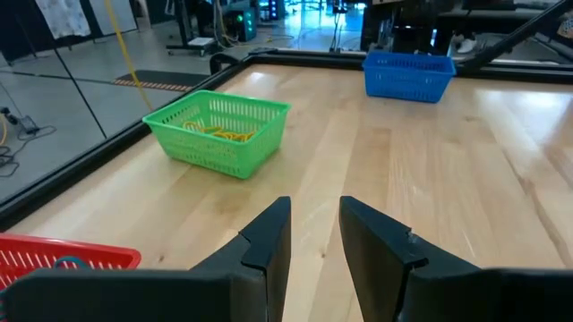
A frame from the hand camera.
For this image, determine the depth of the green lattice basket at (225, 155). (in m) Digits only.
0.317
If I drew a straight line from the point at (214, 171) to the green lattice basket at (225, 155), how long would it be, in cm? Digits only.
4.8
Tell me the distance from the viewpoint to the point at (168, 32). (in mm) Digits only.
5218
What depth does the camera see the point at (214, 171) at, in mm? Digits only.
355
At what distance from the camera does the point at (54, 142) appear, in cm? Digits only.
228.2
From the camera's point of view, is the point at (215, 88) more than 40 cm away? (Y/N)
Y.
